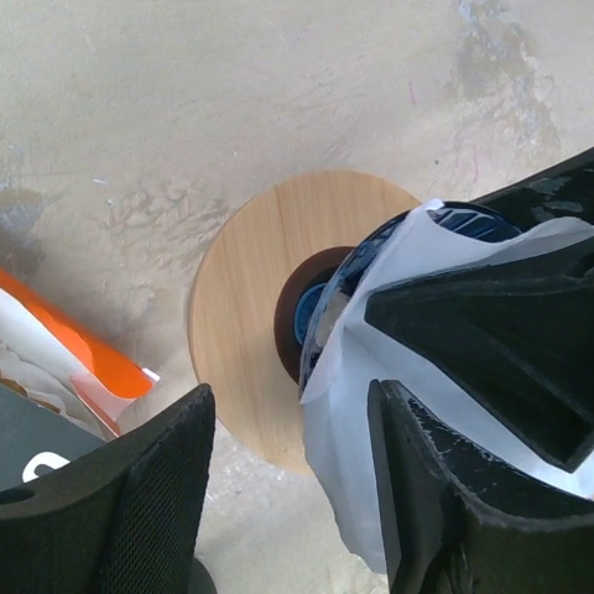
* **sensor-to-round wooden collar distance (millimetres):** 203
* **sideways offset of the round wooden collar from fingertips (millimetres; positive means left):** -6
